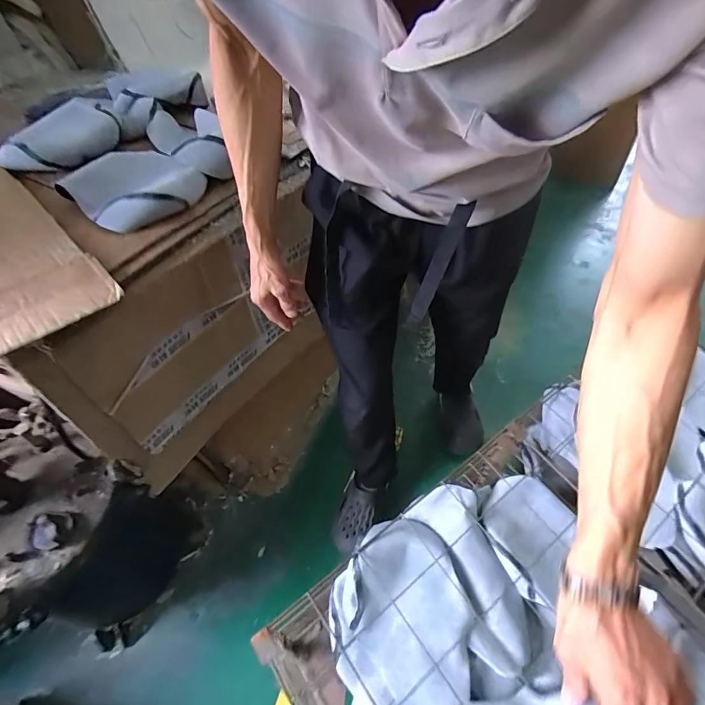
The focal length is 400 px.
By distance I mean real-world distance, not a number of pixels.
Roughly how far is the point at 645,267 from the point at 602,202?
2.434 metres

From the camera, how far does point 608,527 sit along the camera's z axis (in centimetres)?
34.4

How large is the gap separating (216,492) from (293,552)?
27.2 centimetres

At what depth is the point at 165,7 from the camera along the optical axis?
1187mm

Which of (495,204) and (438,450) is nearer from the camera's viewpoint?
(495,204)

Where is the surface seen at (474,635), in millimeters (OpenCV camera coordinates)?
(203, 472, 665)

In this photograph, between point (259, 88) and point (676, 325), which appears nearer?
point (676, 325)

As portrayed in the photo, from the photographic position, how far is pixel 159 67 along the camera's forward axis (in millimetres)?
1178

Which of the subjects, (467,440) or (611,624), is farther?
(467,440)

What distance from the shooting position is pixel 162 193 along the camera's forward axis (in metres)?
0.705

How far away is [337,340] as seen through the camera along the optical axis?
67.5cm

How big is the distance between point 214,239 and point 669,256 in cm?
65.7

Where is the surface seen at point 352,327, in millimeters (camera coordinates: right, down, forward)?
(-1, -41, 652)

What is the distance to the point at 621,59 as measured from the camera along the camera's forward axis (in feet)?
0.724

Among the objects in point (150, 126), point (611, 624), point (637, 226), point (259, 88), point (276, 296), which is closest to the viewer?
point (637, 226)

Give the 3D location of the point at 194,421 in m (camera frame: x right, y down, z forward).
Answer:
(-0.342, 0.149, 0.864)

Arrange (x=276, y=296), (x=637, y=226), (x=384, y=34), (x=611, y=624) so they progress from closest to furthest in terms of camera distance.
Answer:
(x=384, y=34)
(x=637, y=226)
(x=611, y=624)
(x=276, y=296)

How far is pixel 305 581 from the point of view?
3.381ft

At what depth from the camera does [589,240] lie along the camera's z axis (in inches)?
74.88

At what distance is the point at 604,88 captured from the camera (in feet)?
0.783

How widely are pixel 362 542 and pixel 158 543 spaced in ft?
2.125

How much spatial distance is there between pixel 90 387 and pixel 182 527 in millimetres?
662

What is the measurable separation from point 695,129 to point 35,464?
3.410 ft
